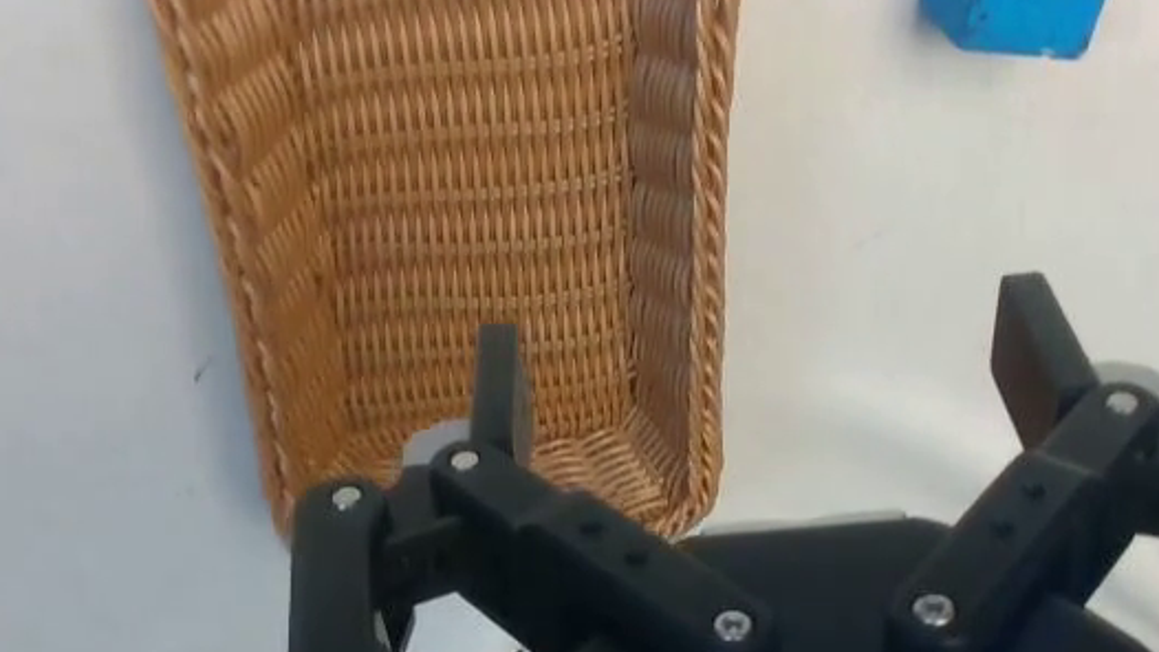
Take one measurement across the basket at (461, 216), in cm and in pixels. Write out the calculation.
Actual span ~ 18.5 cm
Edge pixels: (221, 252), (721, 252)
Span in the image = 721 - 221 = 500 px
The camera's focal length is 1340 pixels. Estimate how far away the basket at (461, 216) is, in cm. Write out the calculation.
Distance from the camera = focal length * actual span / span in the image = 1340 * 18.5 / 500 = 49.6 cm
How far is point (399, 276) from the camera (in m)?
0.556
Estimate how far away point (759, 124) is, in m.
0.549
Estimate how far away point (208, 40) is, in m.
0.452
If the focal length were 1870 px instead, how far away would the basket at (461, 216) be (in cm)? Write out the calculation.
Distance from the camera = focal length * actual span / span in the image = 1870 * 18.5 / 500 = 69.2 cm
